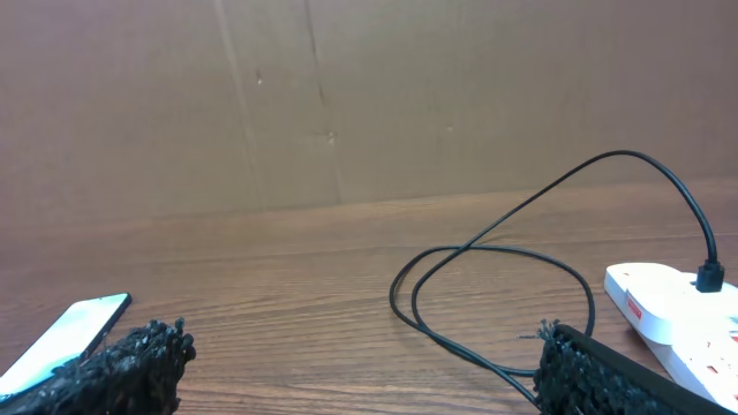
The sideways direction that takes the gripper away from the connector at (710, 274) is left.
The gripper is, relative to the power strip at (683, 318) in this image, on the left.
